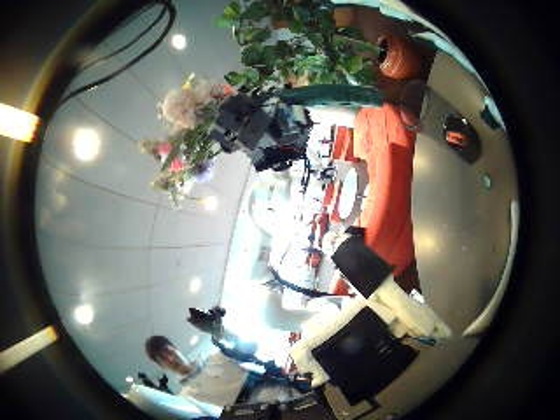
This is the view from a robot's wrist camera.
Input: please estimate depth for the surface at x=294, y=158
Measure in cm.
Output: 32.0 centimeters.
Input: please estimate depth for the surface at x=396, y=196
Measure in cm.
Output: 70.2 centimeters.
Input: please estimate depth for the surface at x=298, y=95
Measure in cm.
Output: 17.8 centimeters.
Input: please estimate depth for the surface at x=357, y=132
Measure in cm.
Output: 190.8 centimeters.
Input: please estimate depth for the surface at x=266, y=112
Measure in cm.
Output: 16.0 centimeters.
